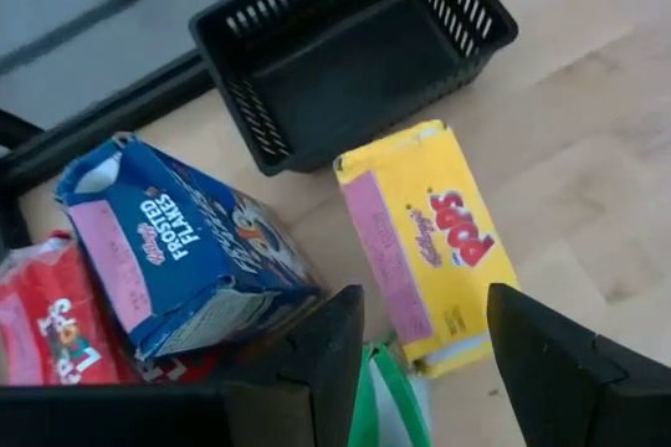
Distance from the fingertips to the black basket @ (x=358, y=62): 208 millimeters.
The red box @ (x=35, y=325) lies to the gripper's left.
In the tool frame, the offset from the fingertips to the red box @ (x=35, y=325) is 129 millimeters to the left, 22 millimeters down and 18 millimeters forward.
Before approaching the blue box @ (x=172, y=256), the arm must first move 82 millimeters to the left and 1 millimeter up.
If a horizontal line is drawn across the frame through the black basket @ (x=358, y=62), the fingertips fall below it.
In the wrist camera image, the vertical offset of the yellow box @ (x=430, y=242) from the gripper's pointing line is 10 millimeters up.
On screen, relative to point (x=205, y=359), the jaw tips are higher.
